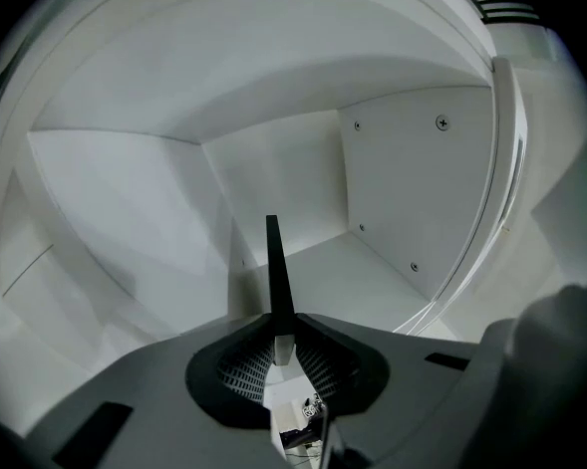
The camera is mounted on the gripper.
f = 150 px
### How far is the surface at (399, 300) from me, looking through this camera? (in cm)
Approximately 18.0 cm

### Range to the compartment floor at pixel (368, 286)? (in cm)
Approximately 21.4 cm

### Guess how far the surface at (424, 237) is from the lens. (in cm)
Approximately 15.0 cm

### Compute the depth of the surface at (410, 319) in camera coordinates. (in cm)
Approximately 15.6 cm

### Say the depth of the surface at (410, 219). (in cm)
Approximately 16.3 cm

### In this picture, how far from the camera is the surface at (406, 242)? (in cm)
Approximately 18.1 cm

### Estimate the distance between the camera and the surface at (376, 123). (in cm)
Approximately 14.7 cm

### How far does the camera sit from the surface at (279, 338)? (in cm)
Approximately 9.2 cm

